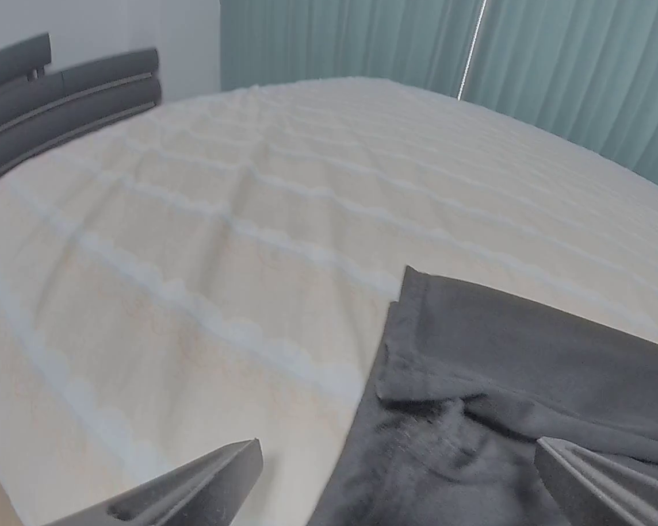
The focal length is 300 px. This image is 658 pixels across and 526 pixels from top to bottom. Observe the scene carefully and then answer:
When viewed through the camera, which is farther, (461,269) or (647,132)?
(647,132)

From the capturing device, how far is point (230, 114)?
50.6 centimetres

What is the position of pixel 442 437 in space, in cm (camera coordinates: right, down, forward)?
(4.6, 7.4, 10.7)

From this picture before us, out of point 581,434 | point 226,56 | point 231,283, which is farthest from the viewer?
point 226,56

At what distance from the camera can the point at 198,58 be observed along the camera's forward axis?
1.800m

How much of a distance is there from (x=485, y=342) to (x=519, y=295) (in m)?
0.066

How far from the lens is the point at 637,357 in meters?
0.132

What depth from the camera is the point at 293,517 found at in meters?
0.089

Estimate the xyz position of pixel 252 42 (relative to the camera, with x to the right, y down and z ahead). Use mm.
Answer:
(-565, -1460, 1795)

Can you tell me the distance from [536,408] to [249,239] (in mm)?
208

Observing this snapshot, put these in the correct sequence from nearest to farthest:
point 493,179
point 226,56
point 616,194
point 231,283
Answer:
point 231,283 → point 493,179 → point 616,194 → point 226,56

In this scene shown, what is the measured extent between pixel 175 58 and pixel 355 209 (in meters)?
2.167

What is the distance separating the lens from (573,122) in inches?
43.04

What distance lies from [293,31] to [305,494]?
215.7 cm

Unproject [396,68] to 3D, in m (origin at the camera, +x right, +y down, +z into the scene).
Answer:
(0.313, -1.063, 1.456)

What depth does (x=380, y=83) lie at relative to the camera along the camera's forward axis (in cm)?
105.9

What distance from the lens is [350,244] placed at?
0.219 meters

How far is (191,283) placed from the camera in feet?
0.596

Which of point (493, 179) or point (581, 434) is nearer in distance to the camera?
point (581, 434)

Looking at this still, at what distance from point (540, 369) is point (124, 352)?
0.738 ft

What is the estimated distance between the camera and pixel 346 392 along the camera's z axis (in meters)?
0.130

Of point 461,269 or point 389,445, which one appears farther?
point 461,269

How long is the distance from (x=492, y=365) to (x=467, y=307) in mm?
42
